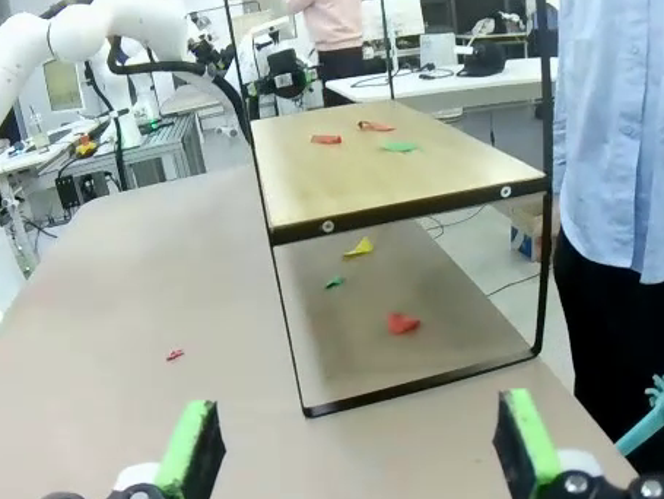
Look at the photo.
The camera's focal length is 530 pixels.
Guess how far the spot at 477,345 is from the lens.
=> roughly 45.5 cm
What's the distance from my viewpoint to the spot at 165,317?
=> roughly 57.6 cm
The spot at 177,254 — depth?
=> roughly 73.4 cm
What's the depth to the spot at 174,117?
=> roughly 279.9 cm
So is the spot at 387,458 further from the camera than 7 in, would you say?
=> yes
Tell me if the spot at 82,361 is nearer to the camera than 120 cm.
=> yes
